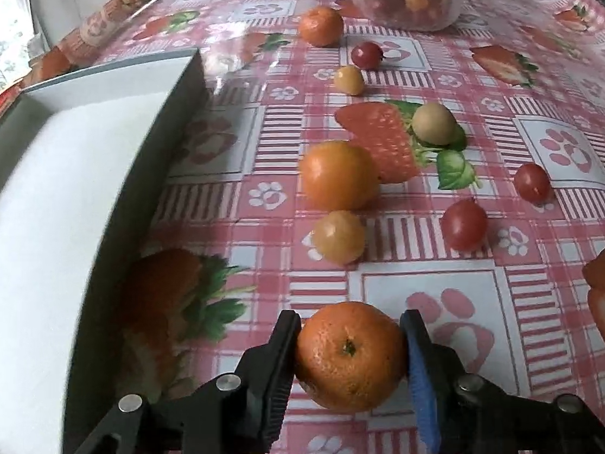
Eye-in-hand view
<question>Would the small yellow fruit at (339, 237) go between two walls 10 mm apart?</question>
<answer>No</answer>
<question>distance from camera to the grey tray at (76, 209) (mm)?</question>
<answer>156 mm</answer>
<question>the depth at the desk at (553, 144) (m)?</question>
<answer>0.212 m</answer>
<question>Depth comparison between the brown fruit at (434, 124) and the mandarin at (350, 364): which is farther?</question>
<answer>The brown fruit</answer>
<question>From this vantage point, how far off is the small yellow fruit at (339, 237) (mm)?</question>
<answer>141 mm</answer>
